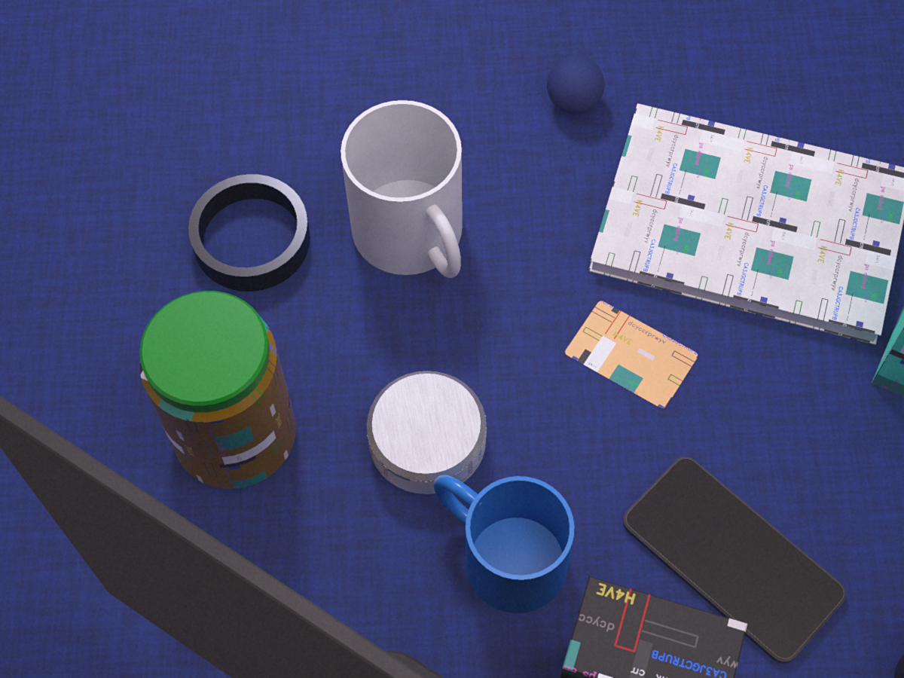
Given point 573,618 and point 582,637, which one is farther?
point 573,618

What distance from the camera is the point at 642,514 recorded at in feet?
3.44

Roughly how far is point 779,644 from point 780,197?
351 millimetres

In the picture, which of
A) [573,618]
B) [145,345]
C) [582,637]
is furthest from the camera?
[573,618]

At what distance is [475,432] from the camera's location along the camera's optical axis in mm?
1050

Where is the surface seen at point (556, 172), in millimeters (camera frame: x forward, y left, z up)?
(1187, -83, 133)

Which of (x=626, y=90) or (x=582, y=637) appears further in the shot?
(x=626, y=90)

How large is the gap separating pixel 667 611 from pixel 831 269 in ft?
1.23

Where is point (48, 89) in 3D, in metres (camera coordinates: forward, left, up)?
(1.229, 0.333, 0.206)

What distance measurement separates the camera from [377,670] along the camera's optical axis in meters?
0.60

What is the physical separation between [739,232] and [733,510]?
0.22 meters

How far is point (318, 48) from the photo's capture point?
124.4 centimetres

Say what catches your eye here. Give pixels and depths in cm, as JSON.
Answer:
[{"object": "jar", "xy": [218, 389], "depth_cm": 94.4}, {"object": "mug", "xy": [401, 168], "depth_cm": 116.5}]

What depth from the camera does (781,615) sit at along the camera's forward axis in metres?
1.02

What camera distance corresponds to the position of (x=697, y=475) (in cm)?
106.2

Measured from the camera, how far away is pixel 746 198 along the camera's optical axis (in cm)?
115.5

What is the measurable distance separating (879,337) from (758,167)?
0.535 ft

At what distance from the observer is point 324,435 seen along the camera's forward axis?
108.8 cm
